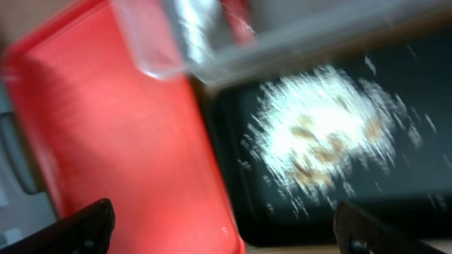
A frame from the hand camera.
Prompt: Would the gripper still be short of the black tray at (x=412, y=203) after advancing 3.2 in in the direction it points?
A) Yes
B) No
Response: A) Yes

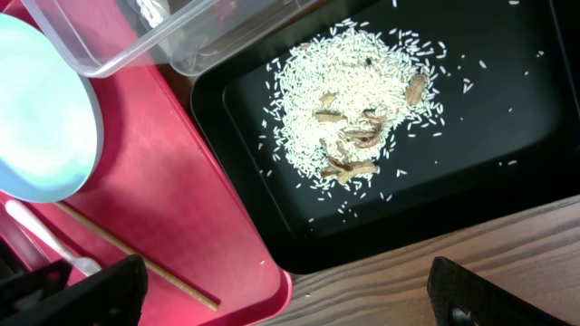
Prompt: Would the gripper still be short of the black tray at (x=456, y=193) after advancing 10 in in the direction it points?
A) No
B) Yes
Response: A) No

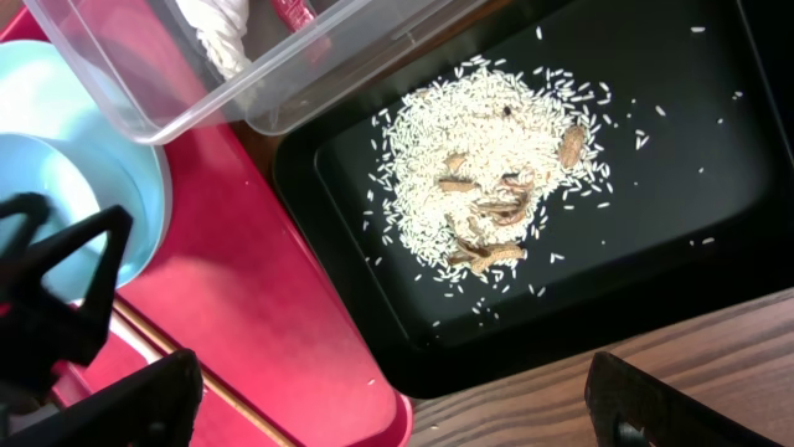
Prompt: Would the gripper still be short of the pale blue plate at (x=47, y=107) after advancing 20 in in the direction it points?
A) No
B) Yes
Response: A) No

